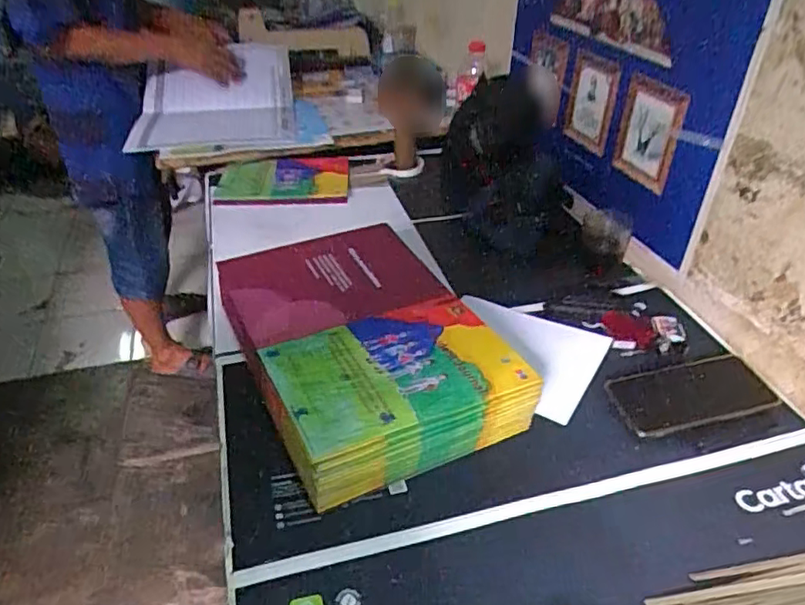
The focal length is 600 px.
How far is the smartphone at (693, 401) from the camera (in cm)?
65.6
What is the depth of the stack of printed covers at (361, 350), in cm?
69.4
